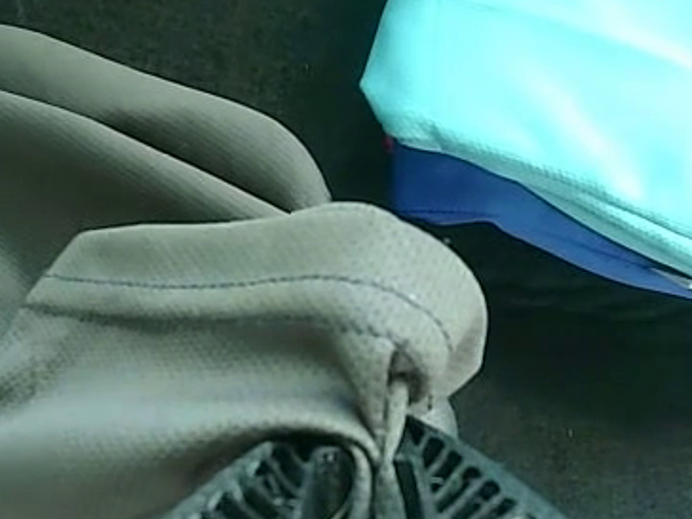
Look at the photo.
| the grey shirt seen at (185, 343) depth estimate (cm) | 13.6 |
| real distance the spot at (284, 329) to the cyan shirt seen at (660, 57) (cm) | 15.3 |
| the spot at (261, 489) compared to the cyan shirt seen at (660, 57), nearer | spot at (261, 489) |
| camera-to-spot at (299, 504) distance (cm) | 10.7 |
| depth order the spot at (284, 329) vs the spot at (675, 375) - farther | spot at (675, 375) |
| the spot at (470, 386) camera distance (cm) | 28.1 |
